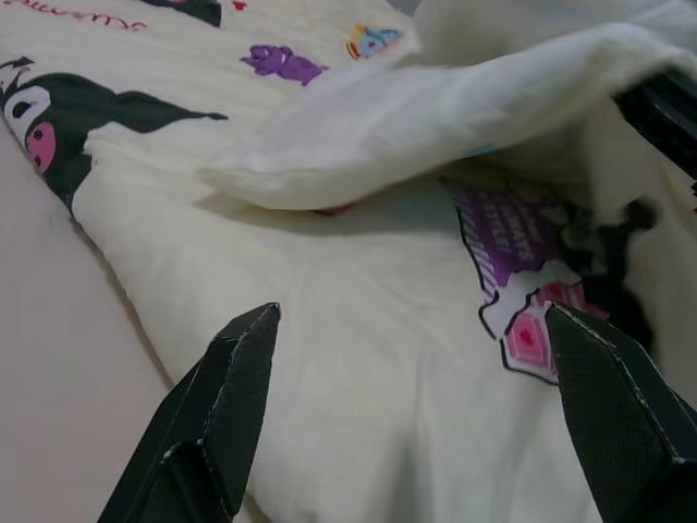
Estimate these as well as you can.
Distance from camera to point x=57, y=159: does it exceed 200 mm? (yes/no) Yes.
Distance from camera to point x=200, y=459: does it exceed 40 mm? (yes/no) Yes.
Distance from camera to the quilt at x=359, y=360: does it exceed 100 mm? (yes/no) Yes.
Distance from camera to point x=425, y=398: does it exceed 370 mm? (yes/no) No.
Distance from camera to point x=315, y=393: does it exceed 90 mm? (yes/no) Yes.
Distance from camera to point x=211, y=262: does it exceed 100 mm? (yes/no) Yes.
